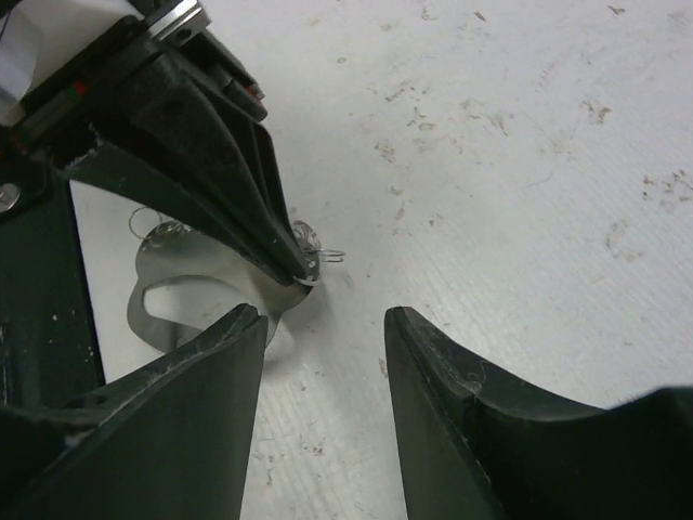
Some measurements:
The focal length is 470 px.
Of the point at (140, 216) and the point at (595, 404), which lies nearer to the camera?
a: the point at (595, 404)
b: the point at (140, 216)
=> a: the point at (595, 404)
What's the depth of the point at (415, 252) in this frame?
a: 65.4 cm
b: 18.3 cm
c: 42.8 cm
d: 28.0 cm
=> d: 28.0 cm
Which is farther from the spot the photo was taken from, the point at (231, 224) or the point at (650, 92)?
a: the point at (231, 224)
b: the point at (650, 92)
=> b: the point at (650, 92)
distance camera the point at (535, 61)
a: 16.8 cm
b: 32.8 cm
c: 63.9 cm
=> b: 32.8 cm
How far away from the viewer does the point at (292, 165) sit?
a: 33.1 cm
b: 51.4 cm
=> a: 33.1 cm
